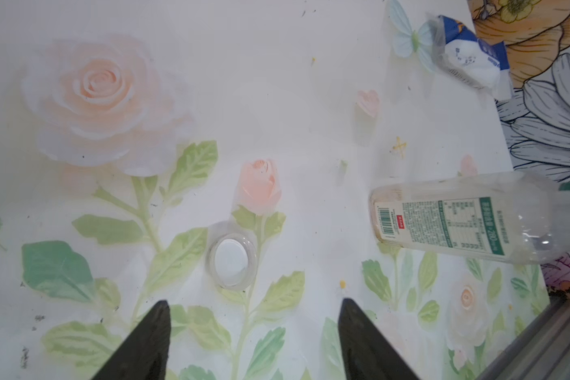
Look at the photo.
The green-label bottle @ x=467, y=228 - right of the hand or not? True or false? true
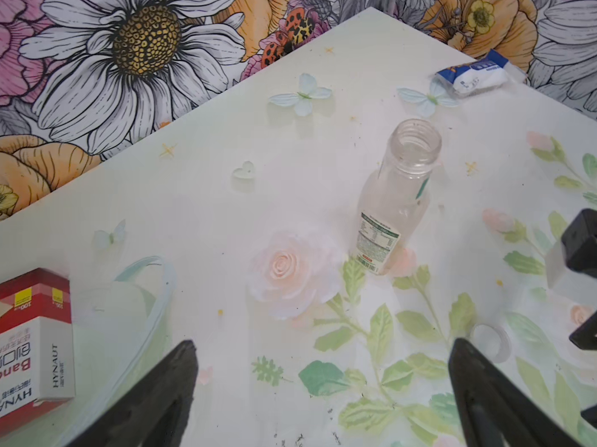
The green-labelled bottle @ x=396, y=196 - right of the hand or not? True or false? true
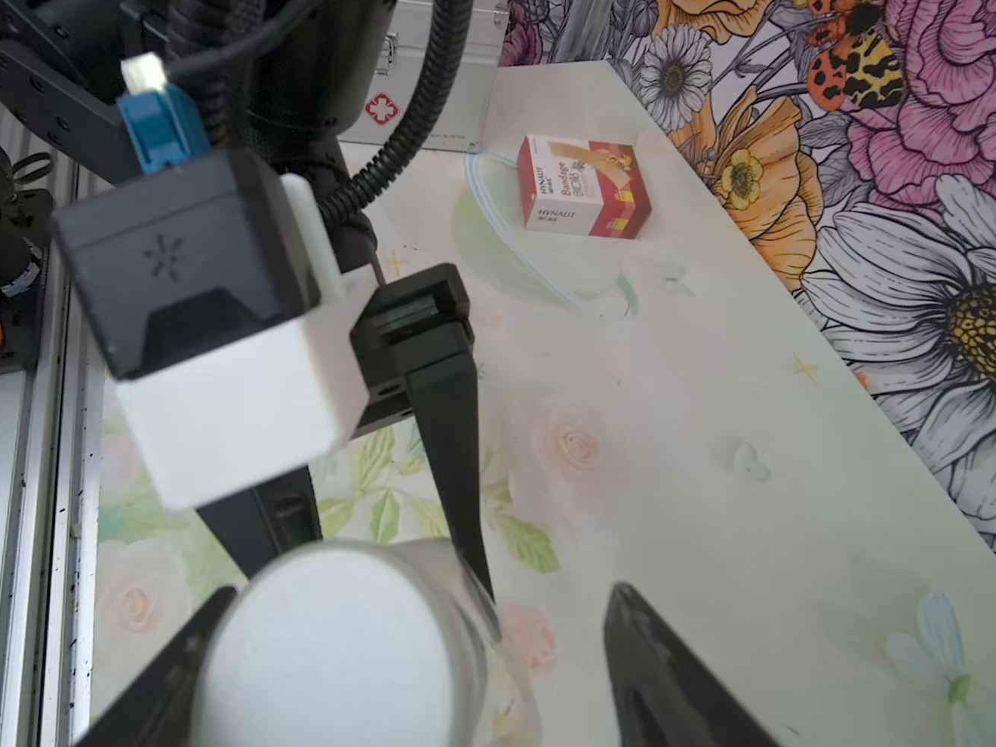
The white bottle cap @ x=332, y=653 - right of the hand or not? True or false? false
